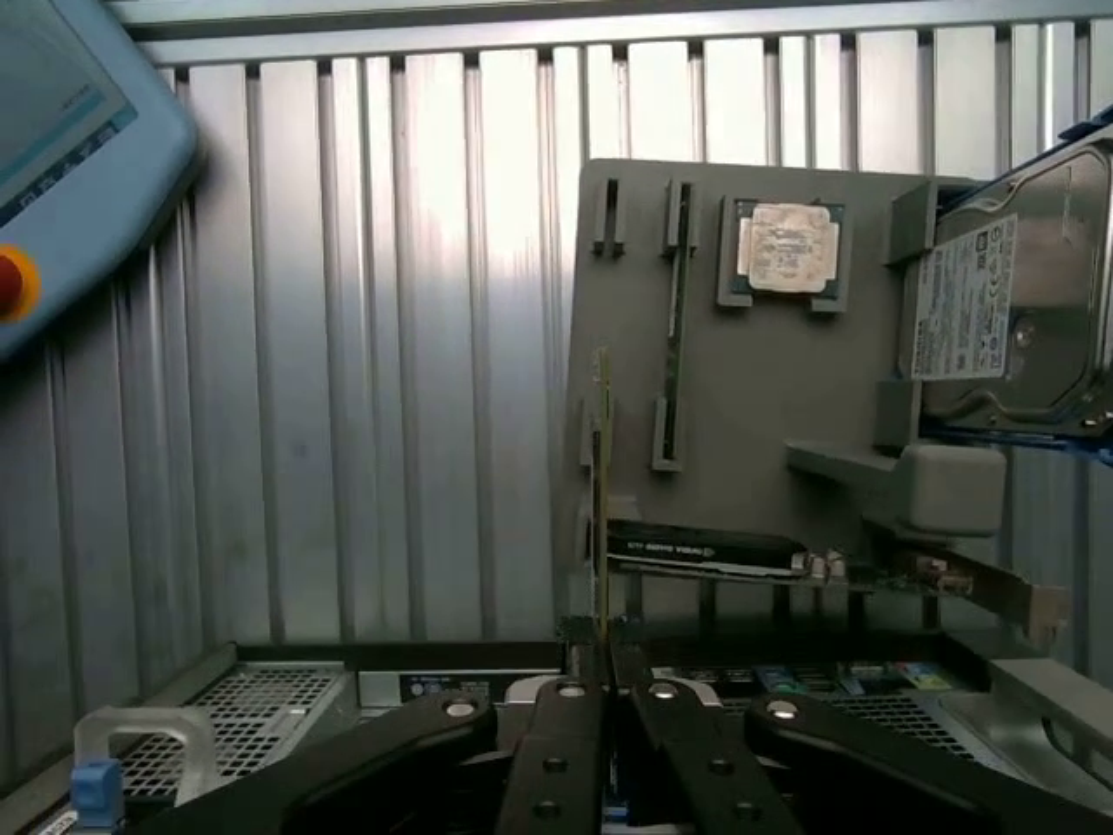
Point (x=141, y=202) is 37 millimetres above the table.
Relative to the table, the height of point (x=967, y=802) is 291 millimetres.
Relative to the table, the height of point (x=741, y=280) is 22 millimetres.
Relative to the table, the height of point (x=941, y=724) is 84 millimetres.
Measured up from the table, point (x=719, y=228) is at 16 millimetres.
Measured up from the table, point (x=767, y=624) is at 0 millimetres.
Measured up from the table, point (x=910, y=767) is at 284 millimetres.
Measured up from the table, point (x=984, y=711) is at 65 millimetres.
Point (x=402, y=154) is 0 millimetres above the table.
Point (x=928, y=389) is 49 millimetres above the table.
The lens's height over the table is 370 millimetres.
